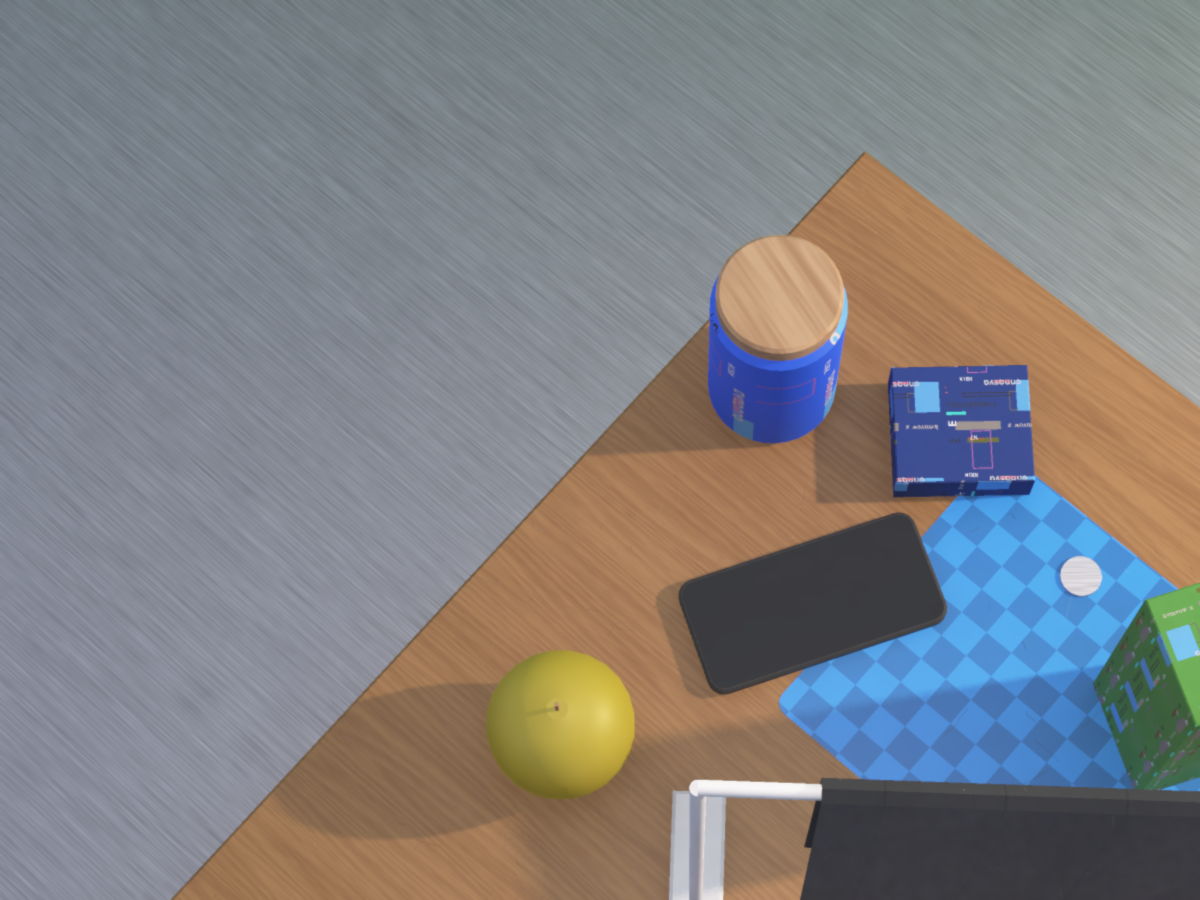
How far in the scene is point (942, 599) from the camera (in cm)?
148.8

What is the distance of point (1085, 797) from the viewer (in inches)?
40.63

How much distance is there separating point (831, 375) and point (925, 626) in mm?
155

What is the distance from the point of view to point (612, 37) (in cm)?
261.4

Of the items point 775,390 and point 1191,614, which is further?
point 775,390

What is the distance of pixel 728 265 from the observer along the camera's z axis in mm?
1409

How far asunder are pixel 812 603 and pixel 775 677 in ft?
0.158

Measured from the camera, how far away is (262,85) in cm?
260.9

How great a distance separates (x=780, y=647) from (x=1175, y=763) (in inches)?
9.21

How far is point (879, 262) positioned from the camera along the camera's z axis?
156.6 cm

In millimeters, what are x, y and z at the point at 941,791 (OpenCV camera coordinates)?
(137, 137, 1035)

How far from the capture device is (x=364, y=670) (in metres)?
2.409

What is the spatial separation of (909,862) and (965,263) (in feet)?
1.715

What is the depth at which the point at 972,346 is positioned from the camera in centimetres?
154.6

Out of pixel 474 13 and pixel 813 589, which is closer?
pixel 813 589

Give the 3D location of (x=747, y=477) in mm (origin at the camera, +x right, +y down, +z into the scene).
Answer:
(87, 16, 1524)

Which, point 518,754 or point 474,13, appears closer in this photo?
point 518,754
